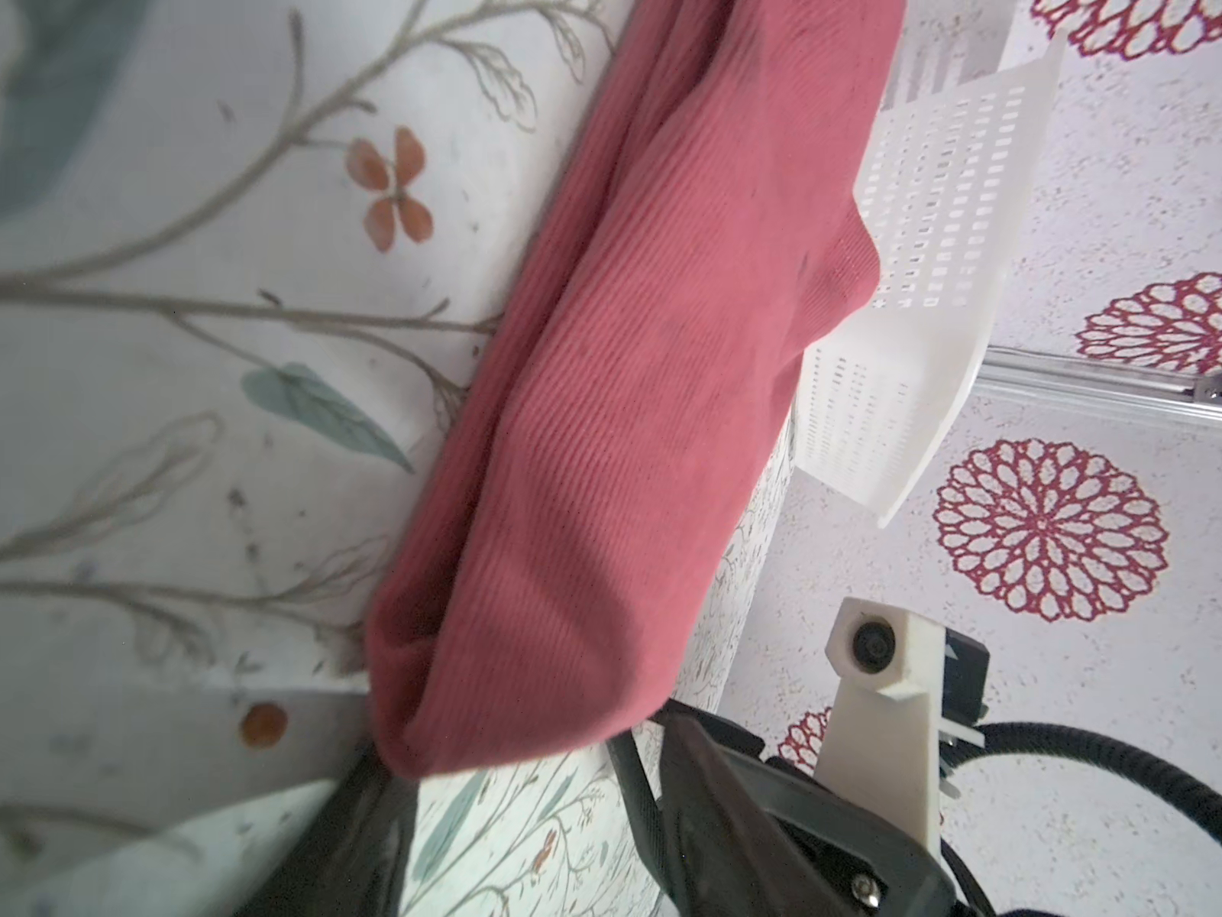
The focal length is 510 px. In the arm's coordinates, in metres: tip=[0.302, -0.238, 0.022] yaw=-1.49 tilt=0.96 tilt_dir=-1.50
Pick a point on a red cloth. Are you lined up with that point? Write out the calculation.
Red cloth: at (701, 259)
Spot straight below the gripper: (539, 750)
Gap right in the picture ~ 0.059 m
Gap up in the picture ~ 0.074 m
Picture right, in the arm's axes = (cos(yaw), sin(yaw)) = (cos(-1.49), sin(-1.49)) = (0.081, -0.997)
Picture up, in the arm's axes = (-sin(yaw), cos(yaw)) = (0.997, 0.081)
Move = gap right * picture right + gap up * picture up = 0.059 * (0.081, -0.997) + 0.074 * (0.997, 0.081) = (0.079, -0.053) m
New position = tip + move = (0.302, -0.238) + (0.079, -0.053) = (0.381, -0.291) m
Length of the move = sqrt(0.079**2 + (-0.053)**2) = 0.095 m
Lined up (within 0.02 m)? 0.095 >= 0.02, so no
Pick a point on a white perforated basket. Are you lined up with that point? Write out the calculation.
White perforated basket: at (950, 160)
Spot straight below the gripper: (539, 750)
Gap right in the picture ~ 0.432 m
Gap up in the picture ~ 0.098 m
Picture right, in the arm's axes = (cos(yaw), sin(yaw)) = (cos(-1.49), sin(-1.49)) = (0.081, -0.997)
Picture up, in the arm's axes = (-sin(yaw), cos(yaw)) = (0.997, 0.081)
Move = gap right * picture right + gap up * picture up = 0.432 * (0.081, -0.997) + 0.098 * (0.997, 0.081) = (0.133, -0.423) m
New position = tip + move = (0.302, -0.238) + (0.133, -0.423) = (0.435, -0.661) m
Length of the move = sqrt(0.133**2 + (-0.423)**2) = 0.443 m
Lined up (within 0.02 m)? 0.443 >= 0.02, so no
